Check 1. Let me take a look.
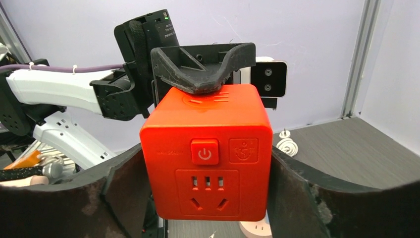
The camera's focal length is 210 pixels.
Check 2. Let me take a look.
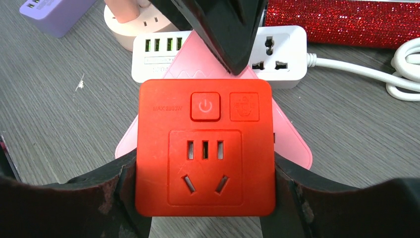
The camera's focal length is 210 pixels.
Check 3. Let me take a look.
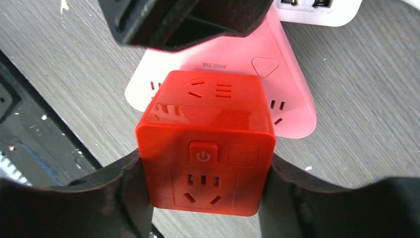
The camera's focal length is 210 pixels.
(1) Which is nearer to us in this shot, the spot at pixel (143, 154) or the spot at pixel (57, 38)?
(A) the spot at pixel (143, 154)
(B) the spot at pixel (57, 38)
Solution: (A) the spot at pixel (143, 154)
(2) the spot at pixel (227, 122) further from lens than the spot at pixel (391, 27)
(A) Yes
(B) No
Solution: (B) No
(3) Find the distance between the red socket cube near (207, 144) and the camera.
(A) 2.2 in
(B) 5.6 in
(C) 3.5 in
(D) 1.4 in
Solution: (C) 3.5 in
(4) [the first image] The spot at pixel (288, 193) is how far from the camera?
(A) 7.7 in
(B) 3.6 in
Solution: (B) 3.6 in
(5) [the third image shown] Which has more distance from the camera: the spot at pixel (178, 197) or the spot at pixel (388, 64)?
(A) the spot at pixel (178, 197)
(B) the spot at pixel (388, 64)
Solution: (B) the spot at pixel (388, 64)
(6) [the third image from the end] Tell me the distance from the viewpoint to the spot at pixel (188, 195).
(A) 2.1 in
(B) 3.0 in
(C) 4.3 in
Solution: (C) 4.3 in
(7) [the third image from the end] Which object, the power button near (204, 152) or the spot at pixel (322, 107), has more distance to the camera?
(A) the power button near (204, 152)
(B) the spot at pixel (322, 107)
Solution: (B) the spot at pixel (322, 107)
